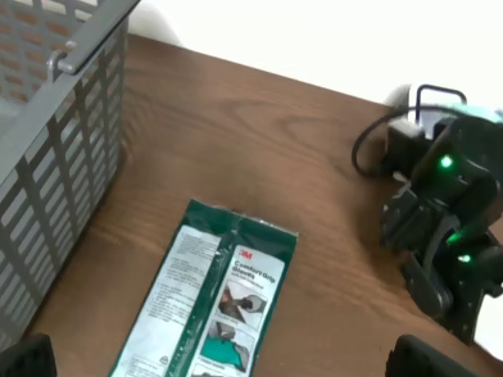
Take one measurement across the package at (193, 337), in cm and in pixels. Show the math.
True size ≈ 13.0 cm
Opposite edges: (137, 319), (255, 358)
Apparent size = √((255 - 137)² + (358 - 319)²) = 124 px
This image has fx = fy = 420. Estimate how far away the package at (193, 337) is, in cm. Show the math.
Depth = focal length × true size / apparent size = 420 × 13.0 / 124 = 44.0 cm
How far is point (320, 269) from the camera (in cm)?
50.5
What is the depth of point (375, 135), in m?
0.625
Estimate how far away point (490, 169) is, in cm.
30.0
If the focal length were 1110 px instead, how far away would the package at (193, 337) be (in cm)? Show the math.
Depth = focal length × true size / apparent size = 1110 × 13.0 / 124 = 116.4 cm
